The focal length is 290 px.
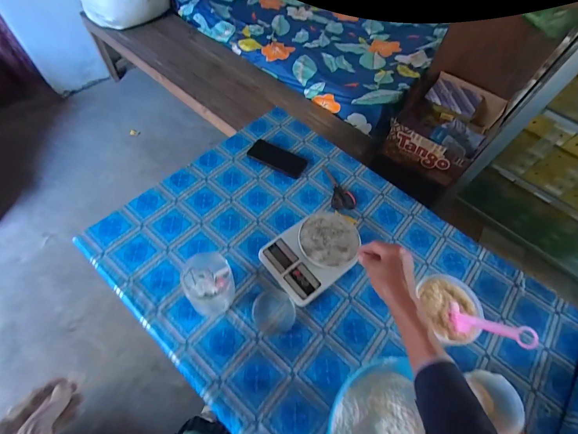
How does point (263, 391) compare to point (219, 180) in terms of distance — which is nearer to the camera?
point (263, 391)

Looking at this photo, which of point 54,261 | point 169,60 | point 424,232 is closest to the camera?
point 424,232

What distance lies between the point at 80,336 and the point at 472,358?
1360 mm

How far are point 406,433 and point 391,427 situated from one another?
0.078 feet

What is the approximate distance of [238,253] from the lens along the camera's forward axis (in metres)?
0.681

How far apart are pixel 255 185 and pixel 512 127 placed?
0.809m

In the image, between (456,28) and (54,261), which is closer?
(456,28)

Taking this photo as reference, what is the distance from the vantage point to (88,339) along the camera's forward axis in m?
1.173

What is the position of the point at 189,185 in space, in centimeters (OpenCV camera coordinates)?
(-26.0, -8.2, 76.3)

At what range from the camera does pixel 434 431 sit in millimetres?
321

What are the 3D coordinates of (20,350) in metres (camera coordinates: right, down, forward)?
(-1.040, 0.518, 1.131)

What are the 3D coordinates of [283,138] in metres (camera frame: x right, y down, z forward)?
(-0.017, -0.236, 0.873)

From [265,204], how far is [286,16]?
1377 millimetres

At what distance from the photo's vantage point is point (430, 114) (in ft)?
4.328

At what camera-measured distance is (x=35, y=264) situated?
4.185 ft

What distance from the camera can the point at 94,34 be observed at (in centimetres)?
158.4

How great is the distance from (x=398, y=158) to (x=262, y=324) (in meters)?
0.881

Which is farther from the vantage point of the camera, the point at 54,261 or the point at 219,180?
the point at 54,261

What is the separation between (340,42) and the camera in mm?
1522

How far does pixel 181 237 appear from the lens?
2.267ft

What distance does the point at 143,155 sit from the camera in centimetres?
156.7

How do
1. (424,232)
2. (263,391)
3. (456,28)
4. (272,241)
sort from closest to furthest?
(263,391) < (272,241) < (424,232) < (456,28)

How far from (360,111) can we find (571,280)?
1143mm
